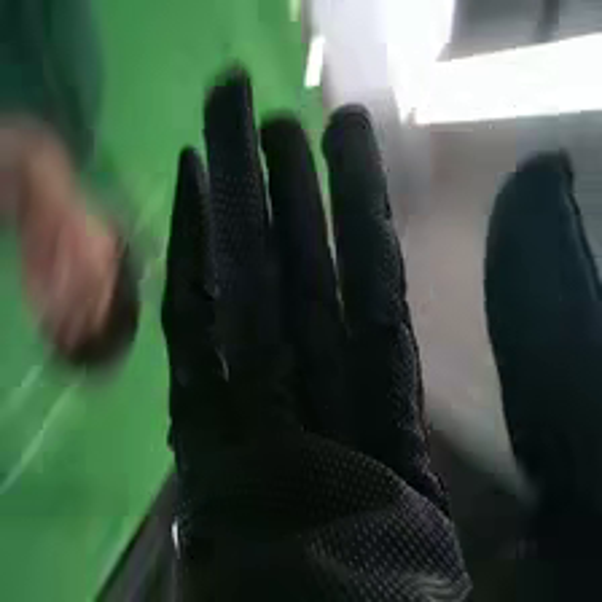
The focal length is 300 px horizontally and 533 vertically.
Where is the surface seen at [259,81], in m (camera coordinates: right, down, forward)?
(-0.178, -0.487, 1.207)

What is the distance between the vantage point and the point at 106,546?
111.3 cm

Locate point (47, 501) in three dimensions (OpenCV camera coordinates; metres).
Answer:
(-0.846, 0.375, 0.992)

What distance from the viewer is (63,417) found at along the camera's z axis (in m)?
0.99

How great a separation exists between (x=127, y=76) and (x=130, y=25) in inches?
3.33

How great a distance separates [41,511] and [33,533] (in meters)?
0.04

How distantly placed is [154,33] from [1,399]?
0.77 metres

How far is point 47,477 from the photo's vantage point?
38.75 inches

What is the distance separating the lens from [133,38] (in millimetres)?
912

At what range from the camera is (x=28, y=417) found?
939 mm

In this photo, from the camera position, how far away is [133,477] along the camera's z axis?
1133mm

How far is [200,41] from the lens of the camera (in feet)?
3.43

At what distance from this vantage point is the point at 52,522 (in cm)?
100.8

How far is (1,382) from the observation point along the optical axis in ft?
2.94

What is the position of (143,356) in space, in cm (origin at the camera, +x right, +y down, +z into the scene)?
(-57.9, 11.6, 109.3)

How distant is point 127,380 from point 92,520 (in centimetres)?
31.1
